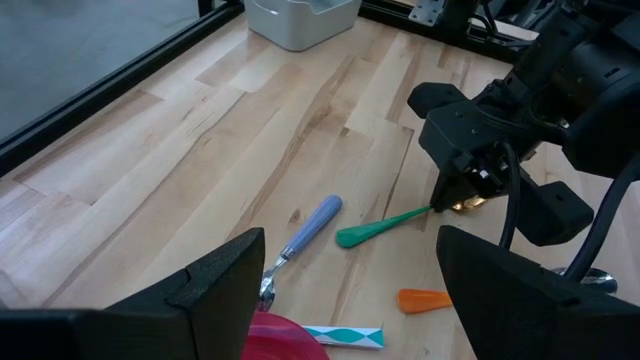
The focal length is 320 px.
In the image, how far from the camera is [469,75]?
21.59 inches

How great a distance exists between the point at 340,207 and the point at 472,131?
0.15 m

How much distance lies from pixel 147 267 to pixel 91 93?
246 millimetres

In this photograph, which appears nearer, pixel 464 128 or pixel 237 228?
pixel 464 128

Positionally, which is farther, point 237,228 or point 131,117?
point 131,117

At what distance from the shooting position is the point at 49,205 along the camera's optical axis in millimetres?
304

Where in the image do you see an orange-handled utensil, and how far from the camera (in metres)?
(425, 299), 0.288 metres

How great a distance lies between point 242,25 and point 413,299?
1.685 ft

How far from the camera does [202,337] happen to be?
6.5 centimetres

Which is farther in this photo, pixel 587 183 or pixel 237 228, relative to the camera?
pixel 587 183

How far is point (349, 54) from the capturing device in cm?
54.3

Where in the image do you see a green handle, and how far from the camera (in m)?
(385, 225), 0.329 m

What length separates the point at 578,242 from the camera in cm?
35.1

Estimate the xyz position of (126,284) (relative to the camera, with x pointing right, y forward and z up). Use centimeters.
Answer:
(-16.4, 26.8, -8.4)

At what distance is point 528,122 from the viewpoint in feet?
0.80

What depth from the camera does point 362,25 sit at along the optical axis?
614 mm

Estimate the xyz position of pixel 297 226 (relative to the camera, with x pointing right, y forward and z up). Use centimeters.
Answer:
(-2.5, 32.3, -4.3)

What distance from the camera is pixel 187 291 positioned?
0.211 ft

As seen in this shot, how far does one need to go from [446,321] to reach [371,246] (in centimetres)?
9.2
